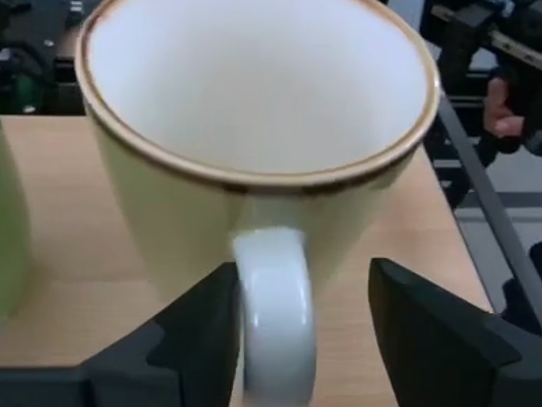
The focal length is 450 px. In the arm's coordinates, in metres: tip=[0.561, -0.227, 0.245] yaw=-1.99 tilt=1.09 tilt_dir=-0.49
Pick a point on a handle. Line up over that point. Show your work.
Handle: at (275, 322)
Going straight down, the gripper lands at: (303, 280)
Gap right in the image ≈ -0.008 m
Gap up in the image ≈ -0.016 m
Image right, in the arm's axes = (cos(yaw), sin(yaw)) = (cos(-1.99), sin(-1.99)) = (-0.407, -0.913)
Image up, in the arm's axes = (-sin(yaw), cos(yaw)) = (0.913, -0.407)
Move = gap right * image right + gap up * image up = -0.008 * (-0.407, -0.913) + (-0.016) * (0.913, -0.407) = (-0.011, 0.014) m
Target = tip + move = (0.561, -0.227) + (-0.011, 0.014) = (0.550, -0.213) m
Distance to move = sqrt((-0.011)^2 + 0.014^2) = 0.018 m
Already lined up (within 0.02 m)? 0.018 < 0.02, so yes
